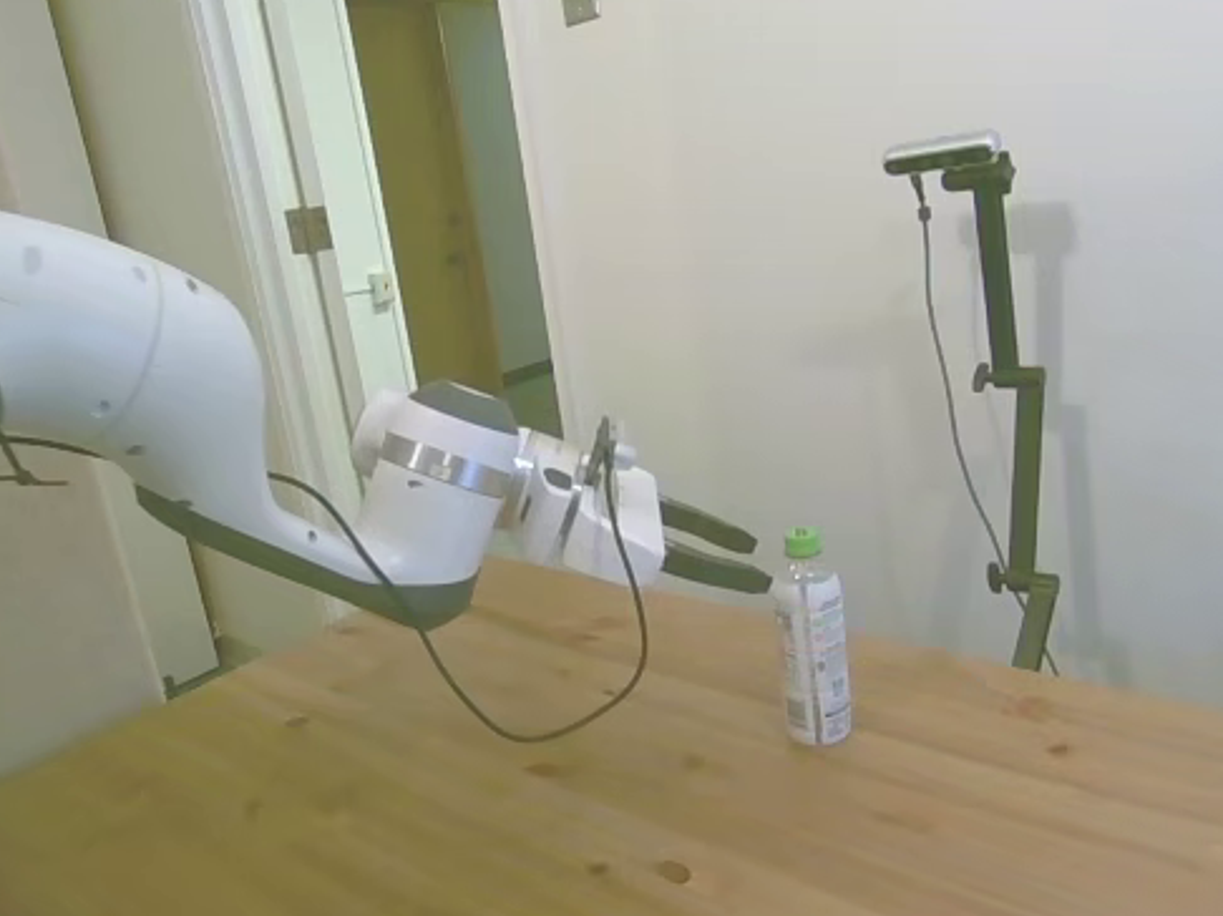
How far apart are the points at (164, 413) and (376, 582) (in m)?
0.20
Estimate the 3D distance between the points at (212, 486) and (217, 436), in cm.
3.3
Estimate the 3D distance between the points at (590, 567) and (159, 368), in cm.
34.7
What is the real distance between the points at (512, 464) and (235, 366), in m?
0.23
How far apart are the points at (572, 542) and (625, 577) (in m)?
0.05
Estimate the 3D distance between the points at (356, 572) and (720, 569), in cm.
29.4
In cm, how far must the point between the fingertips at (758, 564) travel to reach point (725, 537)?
4.5
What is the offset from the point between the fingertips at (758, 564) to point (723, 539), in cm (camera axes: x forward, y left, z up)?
3.2, 2.7, 1.9
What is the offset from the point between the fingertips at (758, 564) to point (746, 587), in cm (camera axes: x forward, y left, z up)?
-4.3, 1.6, -1.3
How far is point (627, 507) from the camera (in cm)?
81.9
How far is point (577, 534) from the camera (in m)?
0.75
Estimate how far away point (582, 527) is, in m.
0.75
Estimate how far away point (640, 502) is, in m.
0.84
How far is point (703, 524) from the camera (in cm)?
88.5
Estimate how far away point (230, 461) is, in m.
0.57
